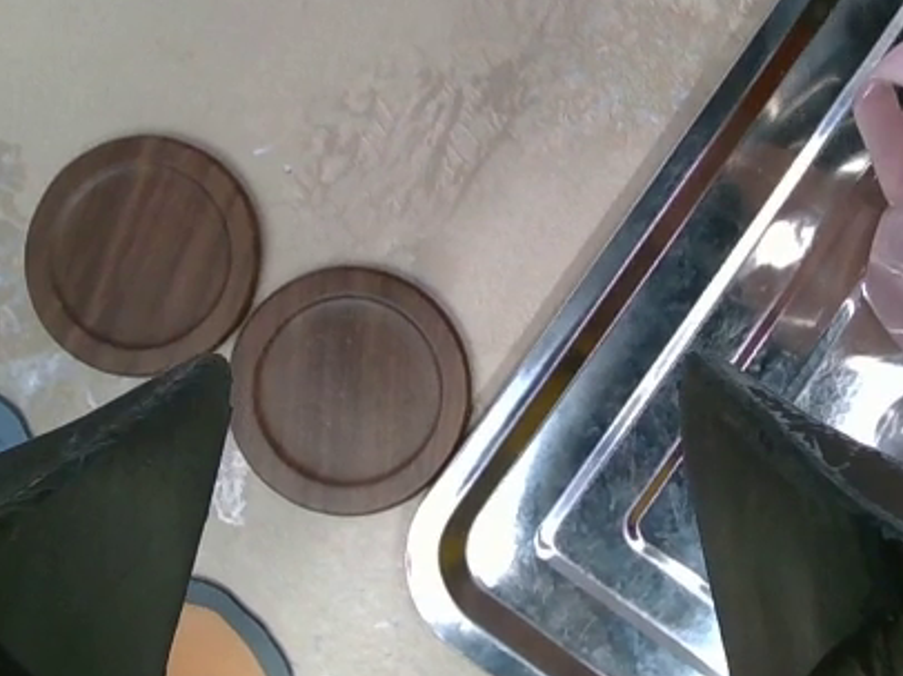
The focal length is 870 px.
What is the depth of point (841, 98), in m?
0.323
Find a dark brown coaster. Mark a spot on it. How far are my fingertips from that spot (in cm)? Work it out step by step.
Where the fingertips would meet: at (452, 373), depth ~ 14.8 cm
Dark brown coaster: at (141, 247), depth ~ 32.4 cm
Ahead = object depth - fingertip depth = 32.4 - 14.8 = 17.6 cm
Right of the fingertips ~ -12.7 cm
Down from the fingertips ~ -1.7 cm
Straight-line distance = sqrt(ahead**2 + right**2 + down**2) = sqrt(17.6**2 + (-12.7)**2 + (-1.7)**2) = 21.8 cm
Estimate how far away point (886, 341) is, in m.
0.316
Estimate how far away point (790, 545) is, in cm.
9.4
